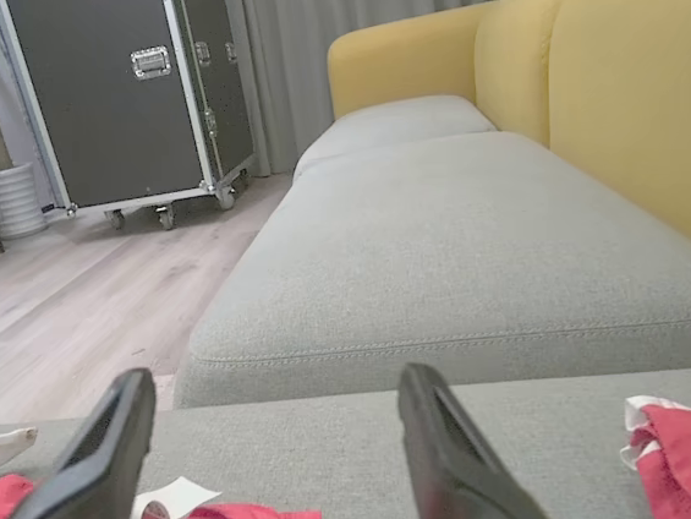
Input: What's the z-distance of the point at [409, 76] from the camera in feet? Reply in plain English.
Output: About 8.8 ft.
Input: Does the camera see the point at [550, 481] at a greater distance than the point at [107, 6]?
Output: No
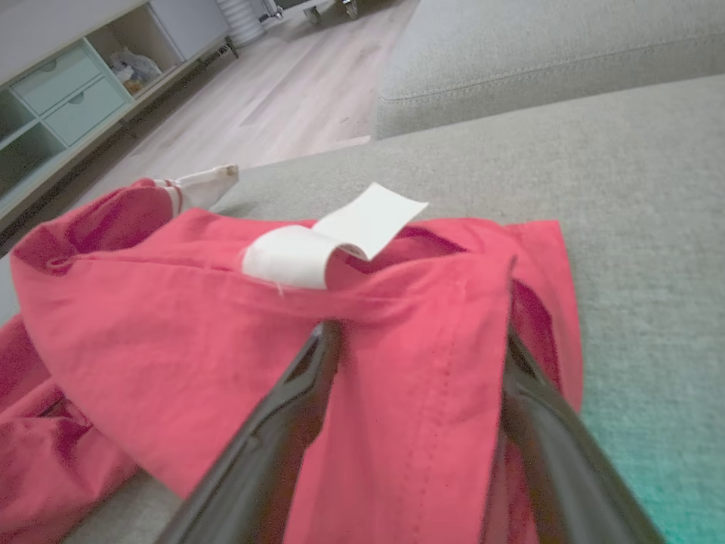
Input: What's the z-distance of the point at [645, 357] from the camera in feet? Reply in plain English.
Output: About 0.3 ft.
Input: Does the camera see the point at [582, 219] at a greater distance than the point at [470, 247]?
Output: Yes
